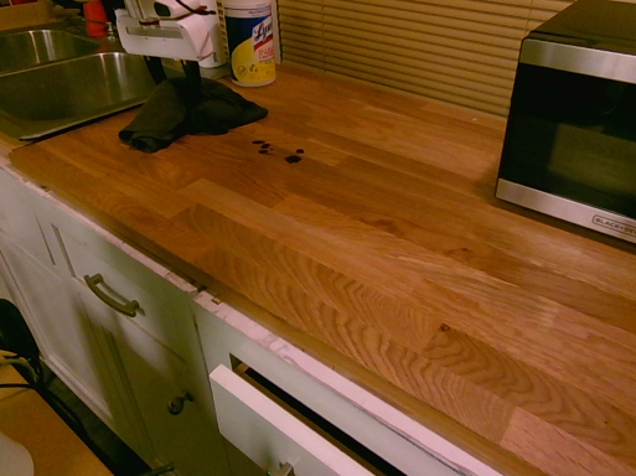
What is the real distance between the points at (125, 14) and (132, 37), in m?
0.04
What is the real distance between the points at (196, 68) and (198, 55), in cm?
5.7
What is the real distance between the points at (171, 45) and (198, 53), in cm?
6.2
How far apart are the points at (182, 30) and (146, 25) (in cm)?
7.8
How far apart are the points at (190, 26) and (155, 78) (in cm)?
17.6
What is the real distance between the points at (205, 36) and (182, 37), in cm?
3.7
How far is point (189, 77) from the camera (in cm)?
89.4
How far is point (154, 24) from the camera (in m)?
0.84
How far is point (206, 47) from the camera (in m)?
0.85
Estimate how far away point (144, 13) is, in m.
0.82
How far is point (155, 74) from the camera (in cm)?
93.7
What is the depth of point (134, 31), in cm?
89.2
